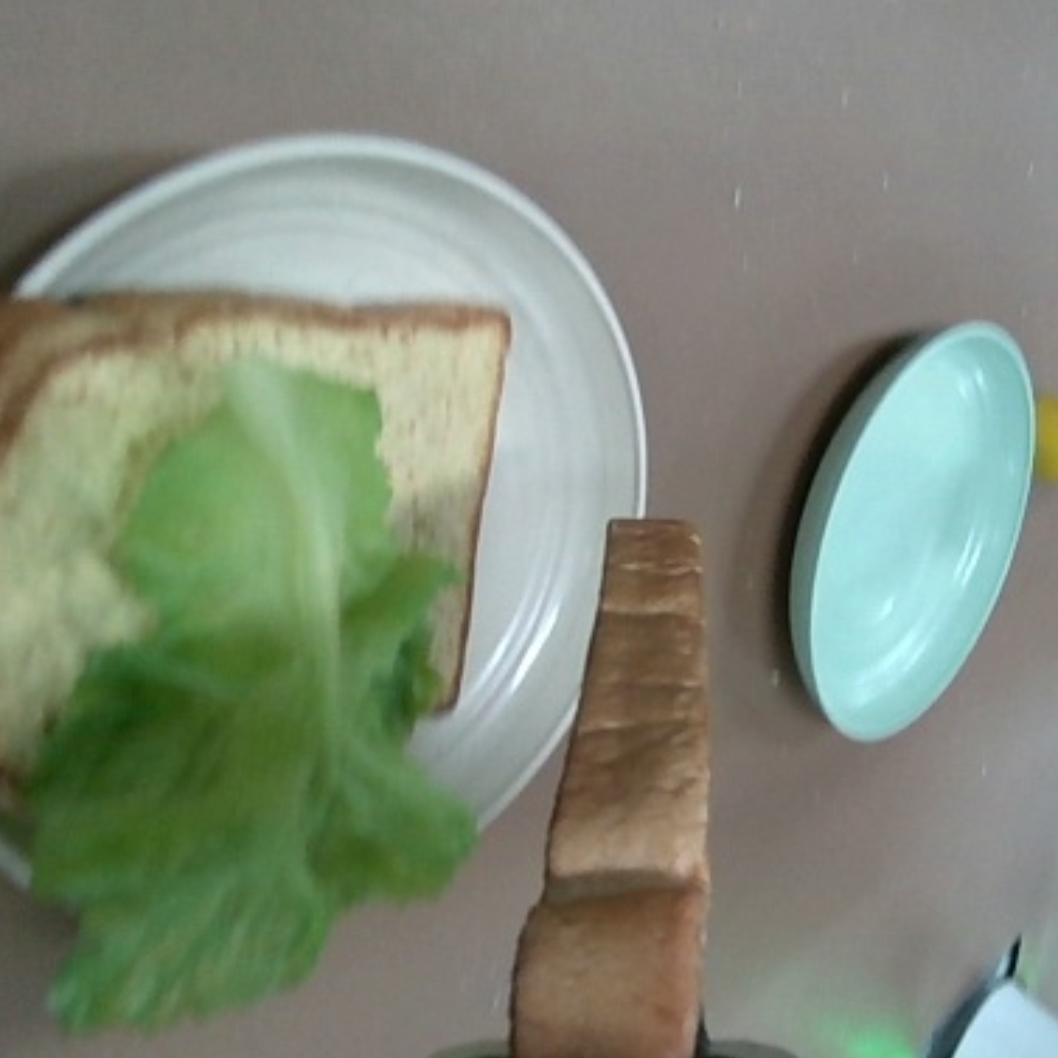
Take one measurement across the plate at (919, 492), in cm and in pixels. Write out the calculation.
Physical size ~ 19.9 cm
Opposite edges: (847, 733), (970, 325)
Size in the image = sqrt((970 - 847)**2 + (733 - 325)**2) = 426 px
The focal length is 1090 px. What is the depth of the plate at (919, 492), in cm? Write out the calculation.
Depth = focal length * physical size / size in the image = 1090 * 19.9 / 426 = 50.9 cm
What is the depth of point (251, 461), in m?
0.23
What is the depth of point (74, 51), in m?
0.21
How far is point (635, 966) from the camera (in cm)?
11.0
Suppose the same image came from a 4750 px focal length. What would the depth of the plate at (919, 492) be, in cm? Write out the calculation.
Depth = focal length * physical size / size in the image = 4750 * 19.9 / 426 = 221.9 cm
